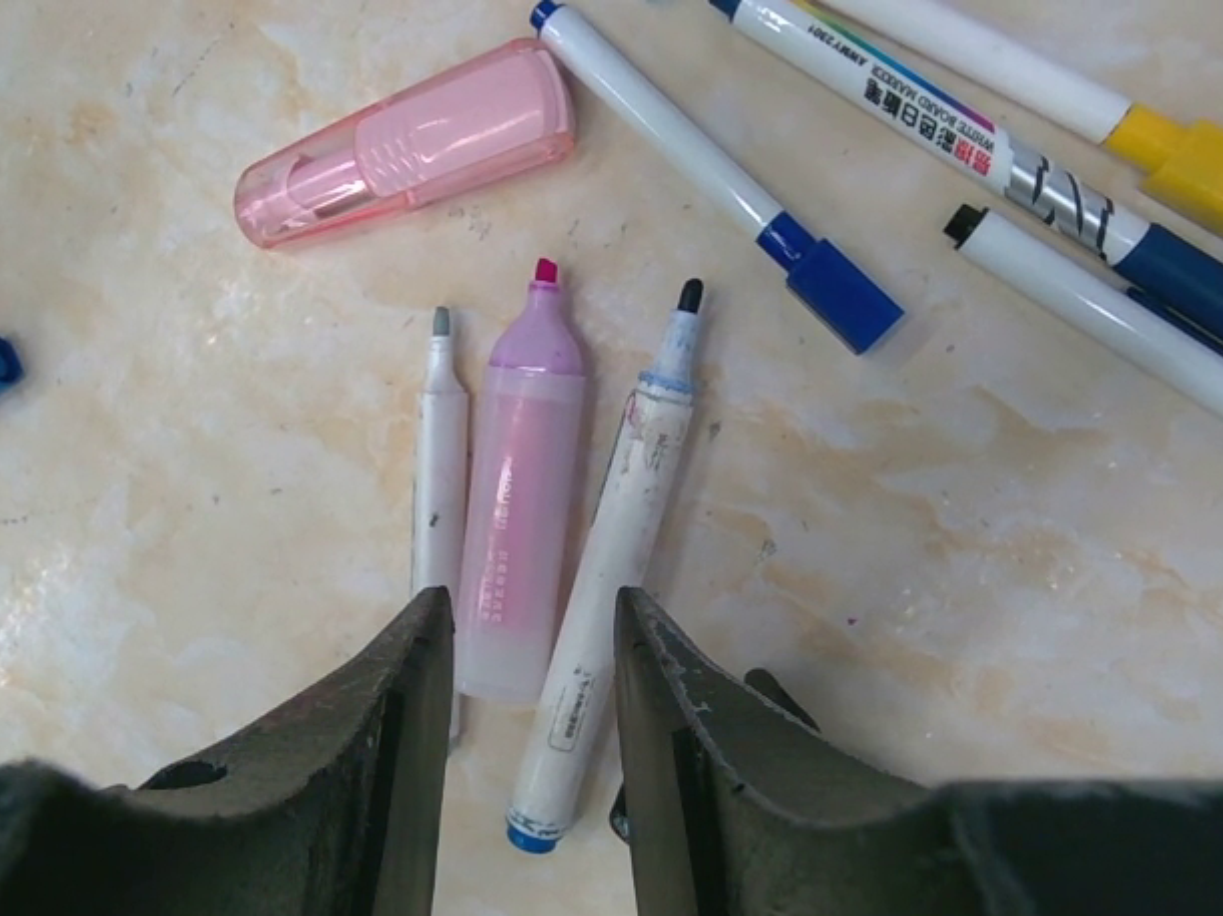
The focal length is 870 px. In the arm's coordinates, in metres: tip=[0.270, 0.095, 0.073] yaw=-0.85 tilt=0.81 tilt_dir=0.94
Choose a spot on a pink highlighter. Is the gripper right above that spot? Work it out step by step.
Pink highlighter: at (478, 125)
Going straight down, the gripper lands at: (587, 560)
Gap right in the image ≈ -0.025 m
Gap up in the image ≈ 0.096 m
Image right, in the arm's axes = (cos(yaw), sin(yaw)) = (cos(-0.85), sin(-0.85)) = (0.660, -0.751)
Image up, in the arm's axes = (-sin(yaw), cos(yaw)) = (0.751, 0.660)
Move = gap right * image right + gap up * image up = -0.025 * (0.660, -0.751) + 0.096 * (0.751, 0.660) = (0.056, 0.082) m
Target = tip + move = (0.270, 0.095) + (0.056, 0.082) = (0.326, 0.177) m
Length of the move = sqrt(0.056^2 + 0.082^2) = 0.099 m
Lined up (within 0.02 m)? 0.099 >= 0.02, so no
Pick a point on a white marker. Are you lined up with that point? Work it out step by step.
White marker: at (642, 466)
Going straight down, the gripper lands at: (587, 560)
Gap right in the image ≈ 0.013 m
Gap up in the image ≈ 0.022 m
Image right, in the arm's axes = (cos(yaw), sin(yaw)) = (cos(-0.85), sin(-0.85)) = (0.660, -0.751)
Image up, in the arm's axes = (-sin(yaw), cos(yaw)) = (0.751, 0.660)
Move = gap right * image right + gap up * image up = 0.013 * (0.660, -0.751) + 0.022 * (0.751, 0.660) = (0.025, 0.005) m
Target = tip + move = (0.270, 0.095) + (0.025, 0.005) = (0.295, 0.100) m
Length of the move = sqrt(0.025^2 + 0.005^2) = 0.025 m
Lined up (within 0.02 m)? 0.025 >= 0.02, so no
